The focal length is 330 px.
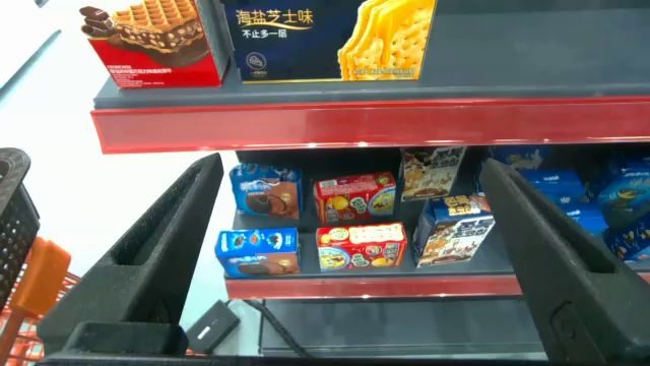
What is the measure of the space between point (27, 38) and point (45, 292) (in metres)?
2.145

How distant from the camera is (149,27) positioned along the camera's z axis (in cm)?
25.7

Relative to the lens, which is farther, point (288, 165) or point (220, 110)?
point (288, 165)

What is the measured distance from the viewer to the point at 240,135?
0.303 metres

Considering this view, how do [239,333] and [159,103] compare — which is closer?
[159,103]

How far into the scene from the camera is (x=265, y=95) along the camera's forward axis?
11.48 inches

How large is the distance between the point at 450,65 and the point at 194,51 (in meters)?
0.228

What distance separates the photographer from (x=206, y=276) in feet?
3.873

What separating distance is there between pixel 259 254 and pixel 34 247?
28.8 centimetres

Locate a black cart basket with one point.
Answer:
[12, 234]

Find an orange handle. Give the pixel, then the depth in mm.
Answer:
(42, 290), 353 mm

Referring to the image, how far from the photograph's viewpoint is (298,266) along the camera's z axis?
58.8 cm

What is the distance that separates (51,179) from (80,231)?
13.77 inches

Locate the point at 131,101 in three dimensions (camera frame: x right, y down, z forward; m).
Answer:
(-0.175, -0.079, 0.299)

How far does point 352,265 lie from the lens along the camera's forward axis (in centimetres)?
60.8

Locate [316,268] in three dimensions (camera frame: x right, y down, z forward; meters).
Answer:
(-0.017, 0.145, 0.614)

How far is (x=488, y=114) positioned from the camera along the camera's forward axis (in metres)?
0.292

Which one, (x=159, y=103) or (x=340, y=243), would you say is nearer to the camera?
(x=159, y=103)

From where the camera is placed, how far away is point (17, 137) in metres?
1.592
